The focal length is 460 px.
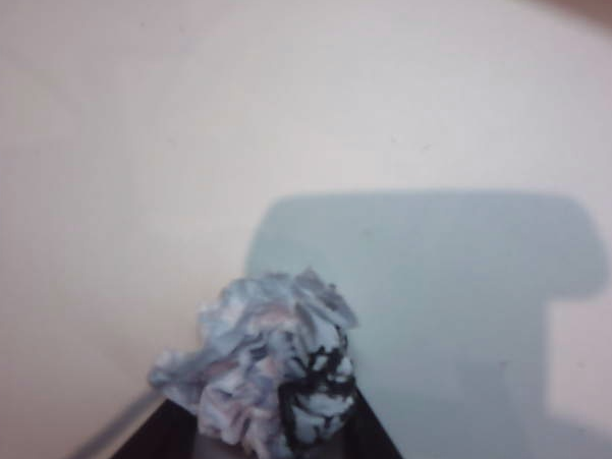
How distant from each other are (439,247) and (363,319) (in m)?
0.025

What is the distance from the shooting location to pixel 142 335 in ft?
0.402

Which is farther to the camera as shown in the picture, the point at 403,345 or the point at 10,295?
the point at 10,295

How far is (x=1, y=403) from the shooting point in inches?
5.00

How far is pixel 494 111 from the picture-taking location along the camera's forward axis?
11.4 centimetres

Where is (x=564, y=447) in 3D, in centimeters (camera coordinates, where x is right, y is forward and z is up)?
(5.6, 10.0, -4.7)

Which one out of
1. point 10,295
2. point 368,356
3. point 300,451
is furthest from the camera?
point 10,295

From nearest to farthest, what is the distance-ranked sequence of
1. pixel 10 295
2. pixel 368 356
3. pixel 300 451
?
pixel 300 451 < pixel 368 356 < pixel 10 295

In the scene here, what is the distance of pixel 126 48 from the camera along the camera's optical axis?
5.42 inches

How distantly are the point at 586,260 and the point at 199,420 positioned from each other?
0.300 feet

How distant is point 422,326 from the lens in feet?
0.360

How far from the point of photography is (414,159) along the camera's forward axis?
0.116 m

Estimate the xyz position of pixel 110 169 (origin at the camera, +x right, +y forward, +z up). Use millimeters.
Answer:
(-55, 132, 17)

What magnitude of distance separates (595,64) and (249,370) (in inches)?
4.26

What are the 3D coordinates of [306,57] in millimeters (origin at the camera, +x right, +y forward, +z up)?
(0, 126, 47)

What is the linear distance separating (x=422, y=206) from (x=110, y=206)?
85 mm

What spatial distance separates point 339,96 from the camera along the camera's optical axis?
0.123 metres

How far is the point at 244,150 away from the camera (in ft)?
0.411

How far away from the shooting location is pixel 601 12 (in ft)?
0.370

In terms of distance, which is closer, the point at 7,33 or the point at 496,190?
the point at 496,190

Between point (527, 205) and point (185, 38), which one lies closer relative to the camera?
point (527, 205)

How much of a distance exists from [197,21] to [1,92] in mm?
65

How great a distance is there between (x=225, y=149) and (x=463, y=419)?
0.089 meters
